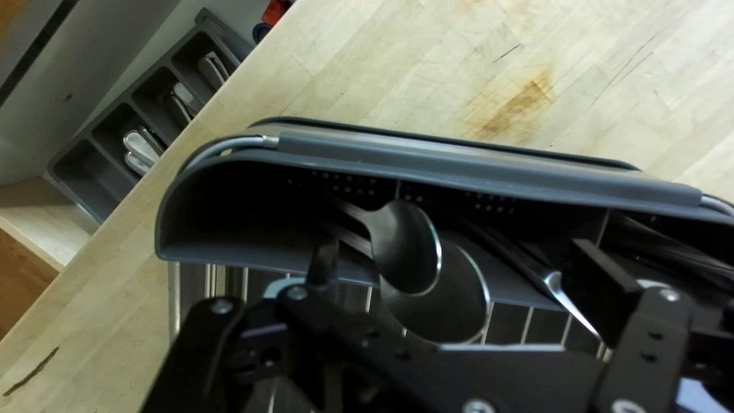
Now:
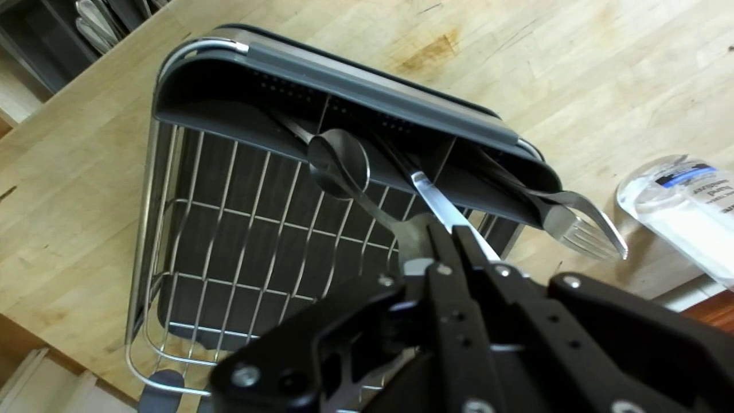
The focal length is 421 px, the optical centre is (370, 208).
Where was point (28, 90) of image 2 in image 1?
[86, 234]
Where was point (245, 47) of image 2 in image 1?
[275, 139]
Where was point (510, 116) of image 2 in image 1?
[645, 165]
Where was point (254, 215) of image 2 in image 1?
hidden
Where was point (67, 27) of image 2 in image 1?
[117, 164]
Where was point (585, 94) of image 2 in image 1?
out of view
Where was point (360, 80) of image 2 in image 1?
[439, 153]
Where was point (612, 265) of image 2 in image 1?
out of view
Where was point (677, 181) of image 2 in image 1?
out of view
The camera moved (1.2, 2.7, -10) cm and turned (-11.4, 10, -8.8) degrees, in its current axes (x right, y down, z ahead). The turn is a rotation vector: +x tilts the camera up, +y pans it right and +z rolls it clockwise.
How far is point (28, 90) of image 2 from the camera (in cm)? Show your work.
Match in image 1: (86, 234)
Lens distortion: small
Without the rotation = (86, 234) rotated by (11.4, -10, 8.8) degrees = (-38, 89)
Shift in x = -38 − 28 = -66 px
Pixels from centre = -38 − 370 = -408 px
Depth = (focal length × move right − pixels from centre × move ahead) / shift = (421 × 1.2 − (-408) × (-10)) / (-66) = (505.2 − 4080) / (-66) = -3574.8 / (-66) = 54.2 cm
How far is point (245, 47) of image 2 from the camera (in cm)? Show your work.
Match in image 1: (275, 139)
Lens distortion: small
Without the rotation = (275, 139) rotated by (11.4, -10, 8.8) degrees = (206, 20)
Shift in x = 206 − 245 = -39 px
Pixels from centre = 206 − 370 = -164 px
Depth = (focal length × move right − pixels from centre × move ahead) / shift = (421 × 1.2 − (-164) × (-10)) / (-39) = (505.2 − 1640) / (-39) = -1134.8 / (-39) = 29.1 cm
